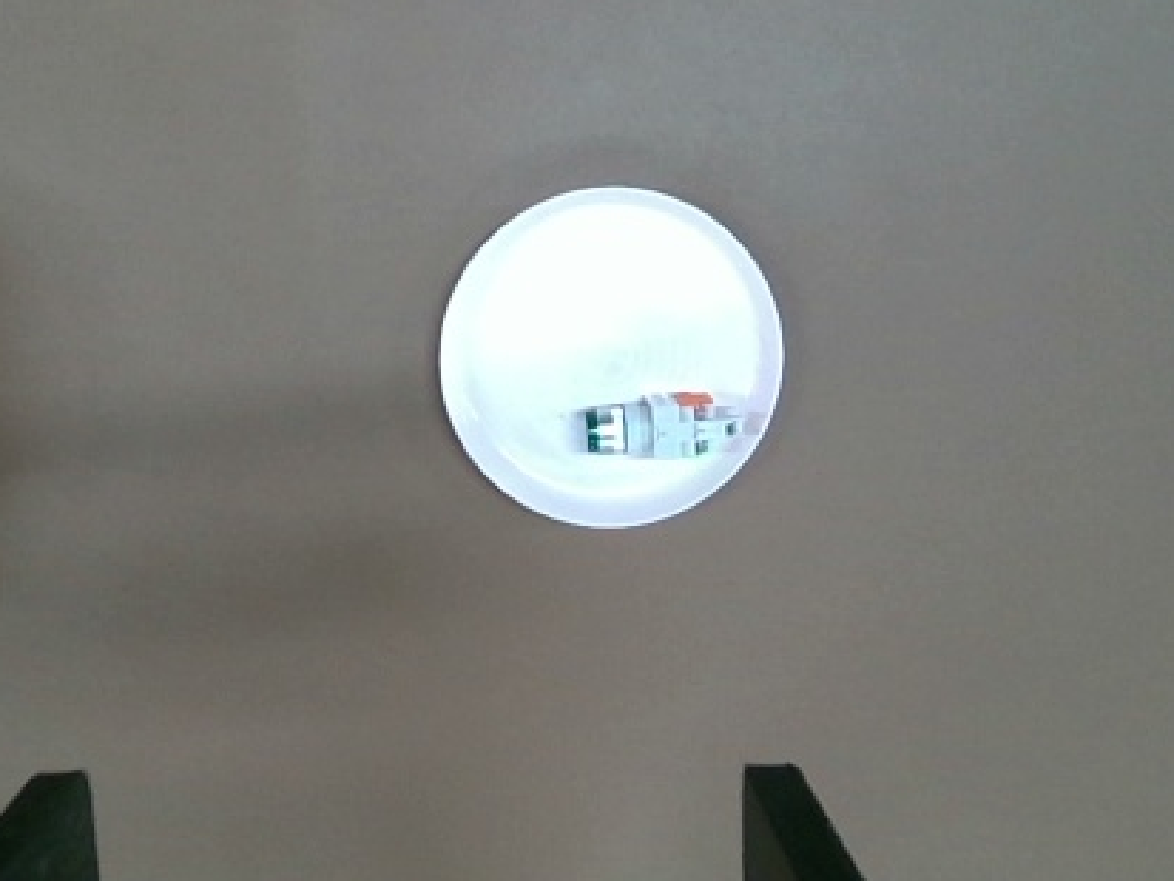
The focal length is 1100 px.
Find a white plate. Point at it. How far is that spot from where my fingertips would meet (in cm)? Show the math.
Where the fingertips would meet: pixel (419, 788), depth ≈ 16.4 cm
White plate: pixel (609, 296), depth ≈ 60.0 cm
Ahead = object depth - fingertip depth = 60.0 - 16.4 = 43.6 cm
Right of the fingertips ≈ 7.5 cm
Down from the fingertips ≈ -10.9 cm
Distance = √(ahead² + right² + down²) = √(43.6² + 7.5² + (-10.9)²) = 45.6 cm
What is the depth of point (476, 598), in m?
0.630
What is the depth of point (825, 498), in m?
0.619
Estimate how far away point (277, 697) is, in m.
0.641
